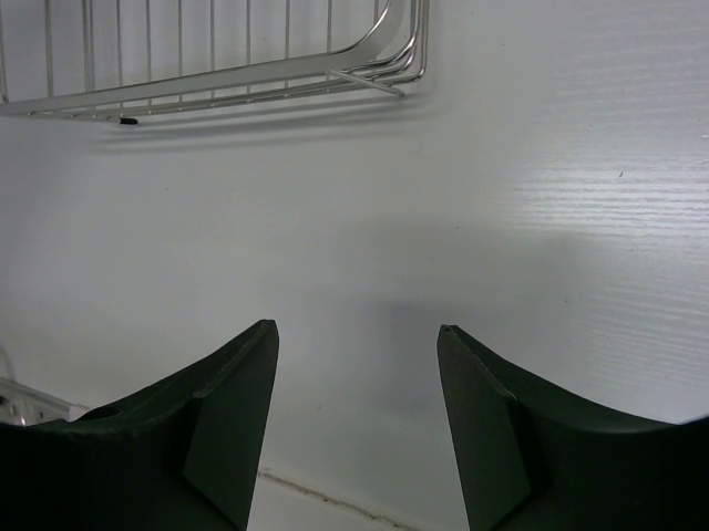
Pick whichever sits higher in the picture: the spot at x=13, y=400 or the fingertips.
The fingertips.
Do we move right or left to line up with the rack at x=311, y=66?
Left.
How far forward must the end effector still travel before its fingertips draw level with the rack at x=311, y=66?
3.4 in.
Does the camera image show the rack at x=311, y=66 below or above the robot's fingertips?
Above.
